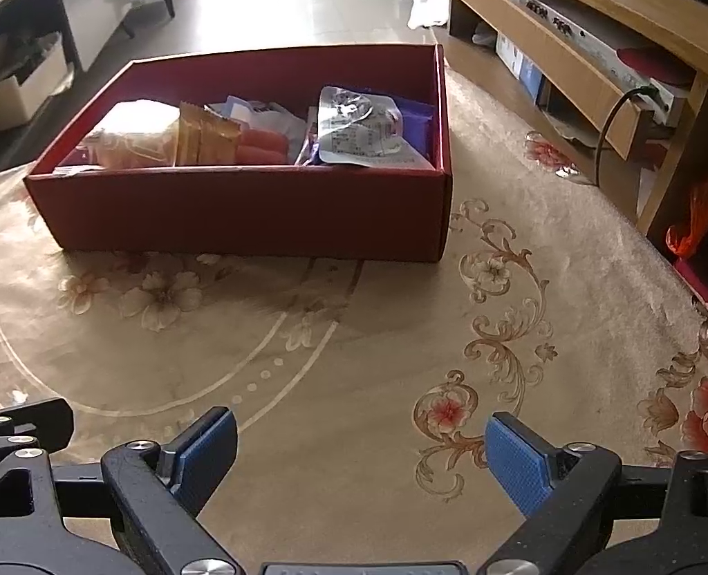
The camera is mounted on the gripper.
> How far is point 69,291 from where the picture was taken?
About 31.4 cm from the camera.
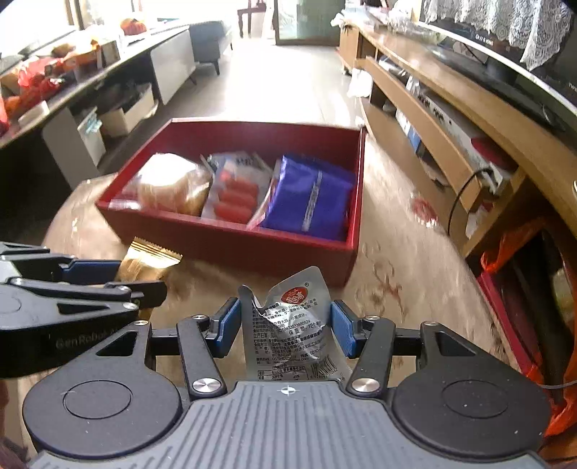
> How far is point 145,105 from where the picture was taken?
About 81.1 cm from the camera.
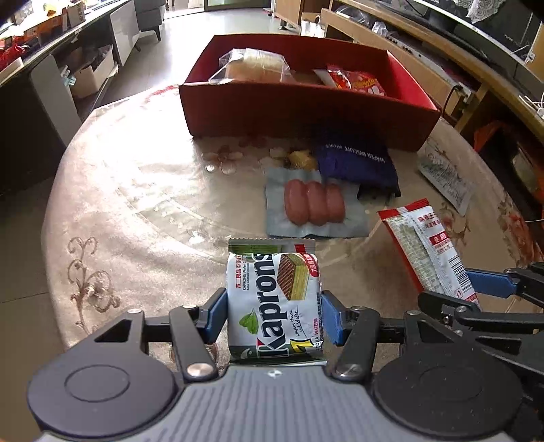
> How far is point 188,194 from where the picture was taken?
About 21.9 cm from the camera.
